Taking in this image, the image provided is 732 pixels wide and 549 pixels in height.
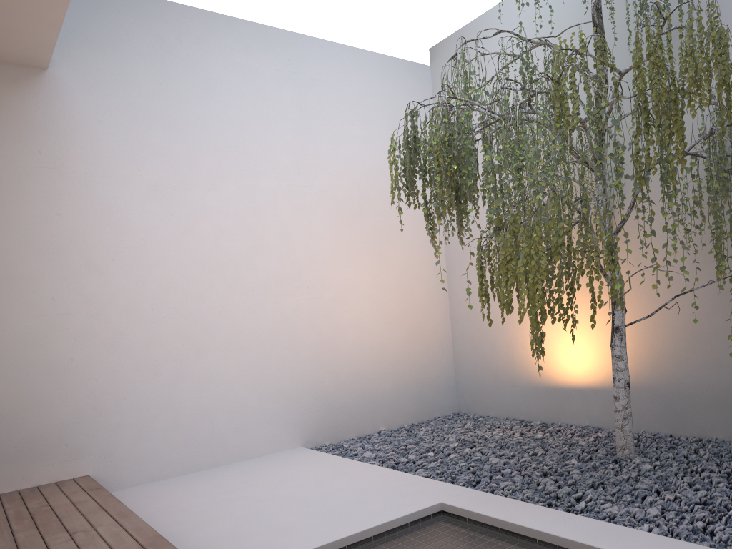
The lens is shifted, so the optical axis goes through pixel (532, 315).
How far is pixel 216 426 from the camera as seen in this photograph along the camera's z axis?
417 centimetres

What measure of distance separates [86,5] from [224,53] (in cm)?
80

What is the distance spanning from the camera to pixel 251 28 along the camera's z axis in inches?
175

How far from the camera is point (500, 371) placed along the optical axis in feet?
16.8

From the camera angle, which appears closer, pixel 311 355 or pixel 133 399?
pixel 133 399

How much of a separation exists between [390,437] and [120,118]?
2.85m

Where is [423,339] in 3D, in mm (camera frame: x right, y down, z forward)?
(-995, 215, 5377)

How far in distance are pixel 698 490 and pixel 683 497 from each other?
0.56 feet

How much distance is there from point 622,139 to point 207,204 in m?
2.90

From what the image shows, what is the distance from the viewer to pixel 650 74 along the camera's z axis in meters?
2.52

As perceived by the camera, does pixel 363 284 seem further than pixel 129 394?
Yes

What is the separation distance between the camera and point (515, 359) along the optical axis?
4.99m

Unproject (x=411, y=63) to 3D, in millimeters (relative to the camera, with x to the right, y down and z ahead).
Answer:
(-1157, -2259, 5407)

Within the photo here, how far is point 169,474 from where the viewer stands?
13.0 feet

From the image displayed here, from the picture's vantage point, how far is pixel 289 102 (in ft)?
15.2

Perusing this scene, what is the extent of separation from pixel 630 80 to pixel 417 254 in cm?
239

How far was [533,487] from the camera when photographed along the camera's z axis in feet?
10.2

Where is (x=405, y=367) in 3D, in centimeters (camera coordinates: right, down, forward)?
(-112, 46, 524)

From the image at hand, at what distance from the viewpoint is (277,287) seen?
4.50 metres

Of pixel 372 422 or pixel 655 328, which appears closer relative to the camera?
pixel 655 328

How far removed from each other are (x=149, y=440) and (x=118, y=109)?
214cm
